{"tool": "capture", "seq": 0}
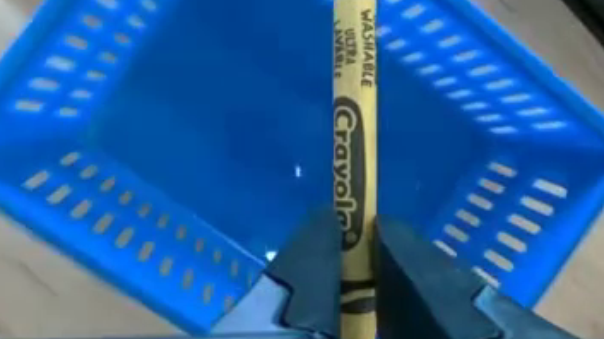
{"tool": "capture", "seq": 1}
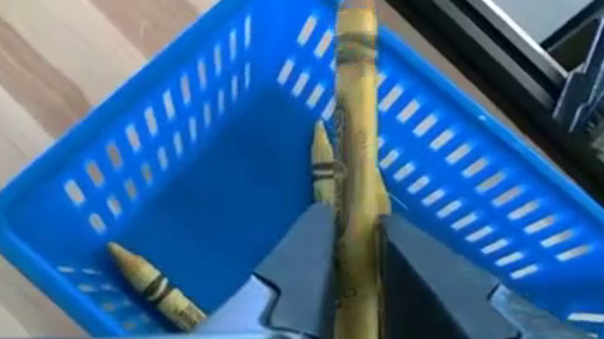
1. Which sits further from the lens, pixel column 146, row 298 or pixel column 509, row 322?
Pixel column 146, row 298
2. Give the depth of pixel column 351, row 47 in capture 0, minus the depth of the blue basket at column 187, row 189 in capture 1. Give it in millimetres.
-94 millimetres
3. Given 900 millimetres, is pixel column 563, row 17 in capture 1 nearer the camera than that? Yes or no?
No
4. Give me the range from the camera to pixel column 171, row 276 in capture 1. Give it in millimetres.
About 183 millimetres
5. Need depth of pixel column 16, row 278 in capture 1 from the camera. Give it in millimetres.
About 175 millimetres
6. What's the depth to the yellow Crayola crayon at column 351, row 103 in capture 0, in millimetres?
About 98 millimetres
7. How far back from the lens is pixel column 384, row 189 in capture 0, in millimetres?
About 202 millimetres
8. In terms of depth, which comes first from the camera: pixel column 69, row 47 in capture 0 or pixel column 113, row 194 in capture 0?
Pixel column 69, row 47 in capture 0
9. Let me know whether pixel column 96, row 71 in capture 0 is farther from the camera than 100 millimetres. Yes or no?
Yes
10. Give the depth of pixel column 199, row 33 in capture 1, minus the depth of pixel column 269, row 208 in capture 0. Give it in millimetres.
-47 millimetres
